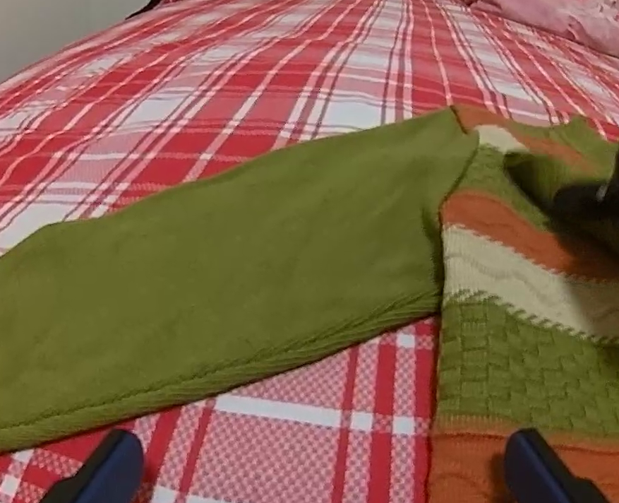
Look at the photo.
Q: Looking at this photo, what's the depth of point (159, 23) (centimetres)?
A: Approximately 70.3 centimetres.
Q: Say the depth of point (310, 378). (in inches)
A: It's roughly 5.7 inches from the lens.
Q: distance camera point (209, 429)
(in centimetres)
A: It's about 12.8 centimetres away.
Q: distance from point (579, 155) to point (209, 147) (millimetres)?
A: It comes to 282 millimetres.
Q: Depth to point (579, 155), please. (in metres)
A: I'd say 0.294 metres.
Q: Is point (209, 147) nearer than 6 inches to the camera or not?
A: No.
